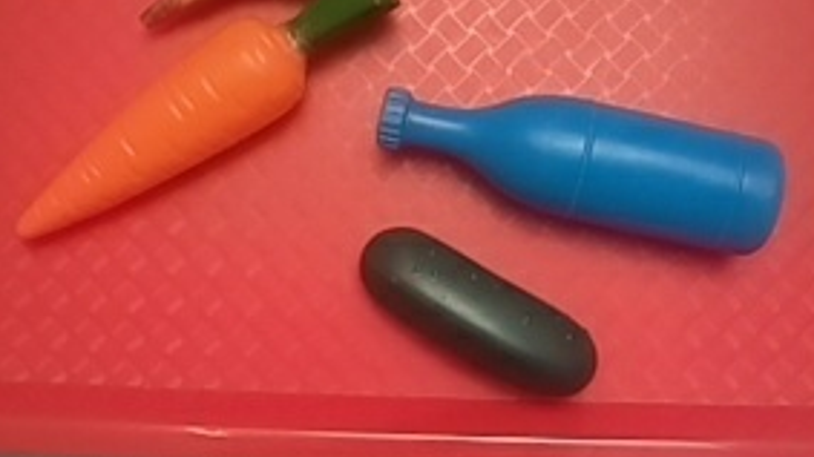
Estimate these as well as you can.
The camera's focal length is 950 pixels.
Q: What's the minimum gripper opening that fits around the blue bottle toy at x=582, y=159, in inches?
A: 1.2 in
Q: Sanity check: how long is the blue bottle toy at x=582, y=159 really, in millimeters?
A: 111 mm
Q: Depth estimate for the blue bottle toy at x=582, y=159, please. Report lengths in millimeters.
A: 253 mm
